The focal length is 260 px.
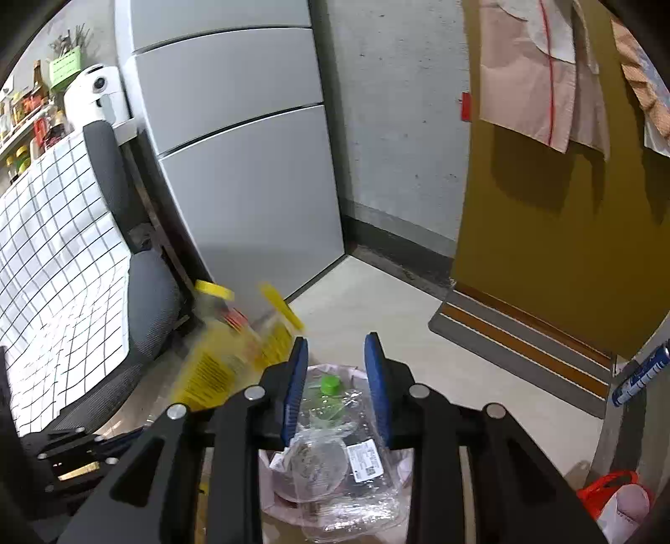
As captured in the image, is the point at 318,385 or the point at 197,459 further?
the point at 318,385

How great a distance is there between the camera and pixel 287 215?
29.29 inches

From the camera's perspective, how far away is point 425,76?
0.474m

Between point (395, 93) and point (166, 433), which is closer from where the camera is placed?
point (166, 433)

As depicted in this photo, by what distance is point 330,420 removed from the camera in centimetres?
34.1

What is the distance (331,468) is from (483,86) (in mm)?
663

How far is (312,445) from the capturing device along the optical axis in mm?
308

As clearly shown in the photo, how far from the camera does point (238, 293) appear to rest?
2.399 feet

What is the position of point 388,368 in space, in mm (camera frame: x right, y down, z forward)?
(20, 32, 89)

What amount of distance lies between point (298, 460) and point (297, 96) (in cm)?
81.0

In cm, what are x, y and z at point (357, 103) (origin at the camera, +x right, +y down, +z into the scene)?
(7.2, -56.1, 66.5)

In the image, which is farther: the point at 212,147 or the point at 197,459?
the point at 212,147

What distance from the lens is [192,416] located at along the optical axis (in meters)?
0.063

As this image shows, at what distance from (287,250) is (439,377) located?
0.586 m

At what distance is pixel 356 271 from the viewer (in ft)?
3.227

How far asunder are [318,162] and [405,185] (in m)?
0.280

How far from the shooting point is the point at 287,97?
55.4cm

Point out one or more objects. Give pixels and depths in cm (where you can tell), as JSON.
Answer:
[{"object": "green-capped bottle", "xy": [329, 385], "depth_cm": 37.8}, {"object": "grey fridge", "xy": [243, 168], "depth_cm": 56.8}, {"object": "mustard door", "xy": [565, 230]}, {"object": "bin", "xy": [272, 465], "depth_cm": 29.5}]
